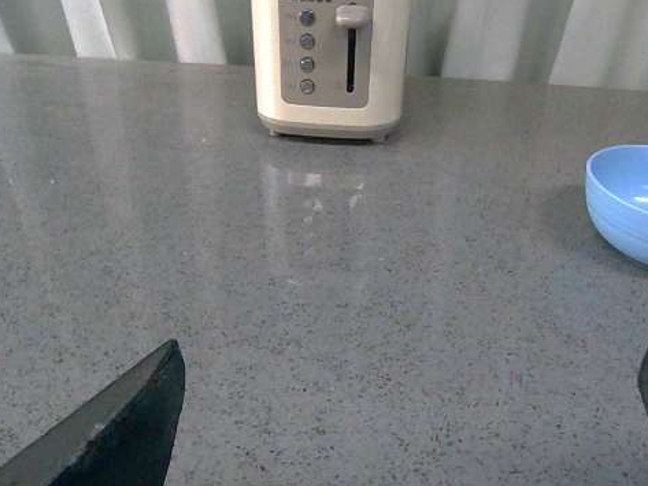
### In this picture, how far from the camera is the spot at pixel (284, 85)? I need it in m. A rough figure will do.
0.53m

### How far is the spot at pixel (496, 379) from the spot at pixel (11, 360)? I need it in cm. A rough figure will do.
26cm

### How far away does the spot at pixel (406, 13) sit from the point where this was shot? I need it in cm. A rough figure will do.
49cm

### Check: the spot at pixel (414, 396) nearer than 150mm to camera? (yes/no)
No

